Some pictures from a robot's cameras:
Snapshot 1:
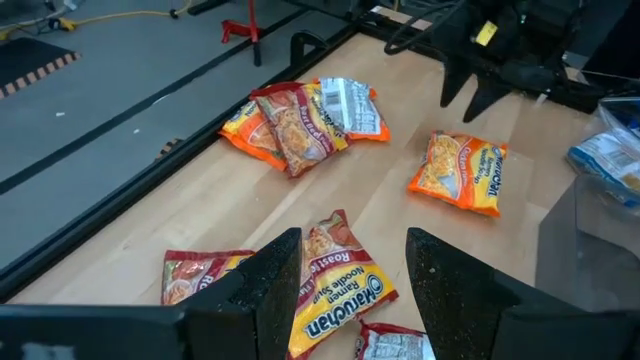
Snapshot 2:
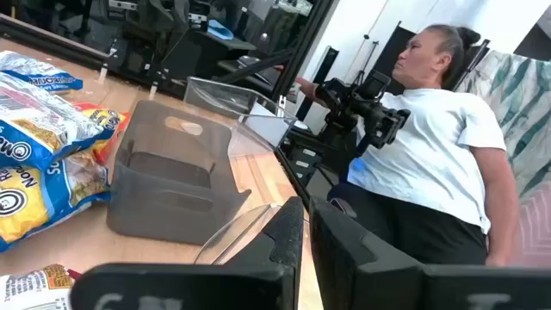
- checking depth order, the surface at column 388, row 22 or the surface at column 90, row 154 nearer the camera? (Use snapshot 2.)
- The surface at column 90, row 154.
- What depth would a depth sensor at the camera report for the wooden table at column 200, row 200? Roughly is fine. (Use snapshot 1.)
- About 41 cm.
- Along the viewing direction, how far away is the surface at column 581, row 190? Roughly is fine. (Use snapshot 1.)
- About 40 cm.
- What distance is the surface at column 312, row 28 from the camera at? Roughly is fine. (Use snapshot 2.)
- About 73 cm.
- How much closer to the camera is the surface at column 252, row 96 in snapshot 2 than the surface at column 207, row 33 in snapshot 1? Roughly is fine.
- 165 cm.
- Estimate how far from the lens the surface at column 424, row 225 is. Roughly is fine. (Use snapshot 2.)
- About 72 cm.
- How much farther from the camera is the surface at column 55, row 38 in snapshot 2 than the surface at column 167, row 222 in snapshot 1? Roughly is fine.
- 26 cm.
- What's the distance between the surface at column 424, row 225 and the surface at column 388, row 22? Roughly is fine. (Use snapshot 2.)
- About 336 cm.
